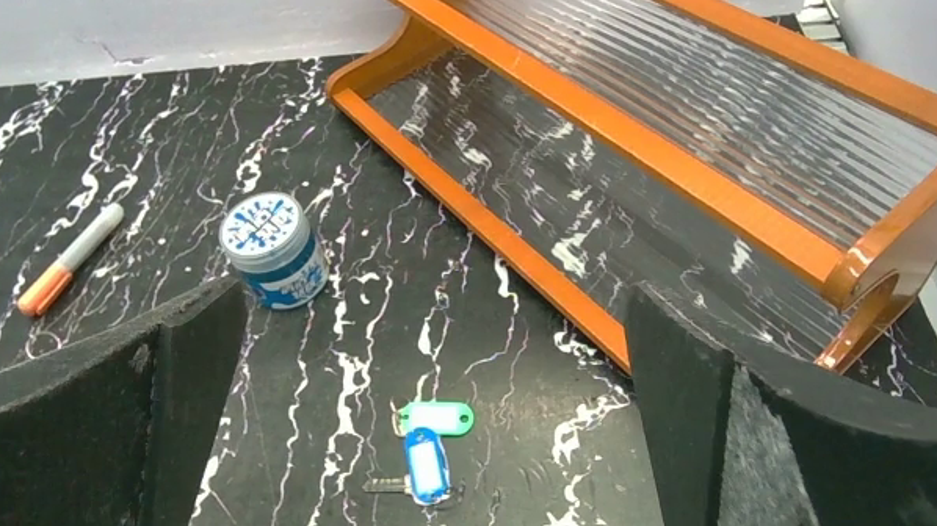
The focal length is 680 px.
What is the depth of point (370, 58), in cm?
66.6
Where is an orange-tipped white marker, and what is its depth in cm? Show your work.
Location: (52, 281)
Edge pixels: (25, 312), (120, 206)
Apparent size = √((120 − 25)² + (312 − 206)²) = 142 px
True size ≈ 11.7 cm
Depth = focal length × true size ÷ apparent size = 680 × 11.7 ÷ 142 = 56.0 cm
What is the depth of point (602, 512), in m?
0.403
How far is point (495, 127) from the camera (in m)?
0.631
